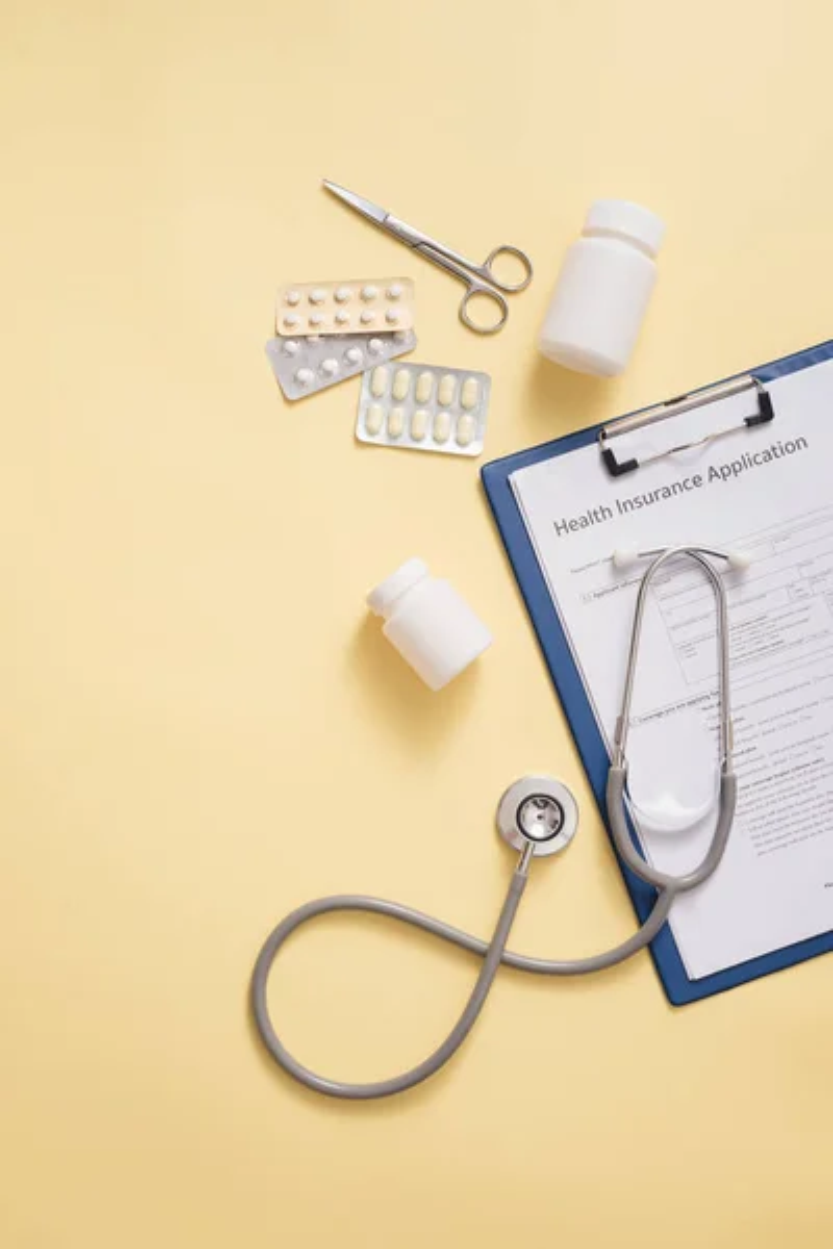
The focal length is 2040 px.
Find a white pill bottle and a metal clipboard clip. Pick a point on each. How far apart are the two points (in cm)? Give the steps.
White pill bottle: at (602, 290), depth ≈ 107.5 cm
Metal clipboard clip: at (679, 411), depth ≈ 111.1 cm
Difference in the image plane ≈ 7.5 cm
Depth difference = 111.1 − 107.5 = 3.6 cm
Distance = √(difference in the image plane² + depth difference²) = √(7.5² + 3.6²) = 8.3 cm
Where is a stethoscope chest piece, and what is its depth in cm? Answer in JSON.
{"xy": [538, 814], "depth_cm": 111.1}
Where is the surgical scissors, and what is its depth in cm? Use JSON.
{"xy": [448, 259], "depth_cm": 111.7}
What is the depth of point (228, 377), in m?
1.124
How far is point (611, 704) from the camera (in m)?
1.113
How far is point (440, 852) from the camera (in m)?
1.118
